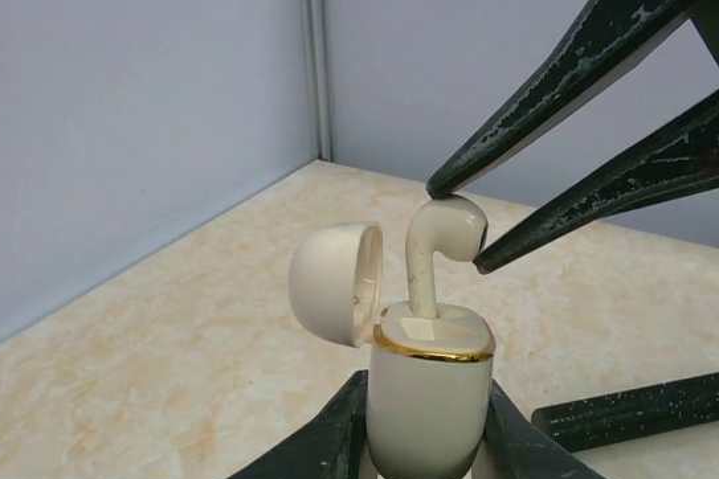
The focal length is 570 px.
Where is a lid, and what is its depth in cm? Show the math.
Pixel: (336, 260)
Endpoints: (331, 340), (337, 225)
Size in pixels = √((337 − 331)² + (340 − 225)²) = 115 px
Physical size ≈ 1.9 cm
Depth = focal length × physical size / size in pixels = 570 × 1.9 / 115 = 9.4 cm
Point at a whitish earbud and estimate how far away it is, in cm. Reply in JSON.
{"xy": [449, 220], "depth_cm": 12.6}
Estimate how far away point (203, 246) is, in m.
0.695
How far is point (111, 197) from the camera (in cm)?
64.5
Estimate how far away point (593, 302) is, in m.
0.623
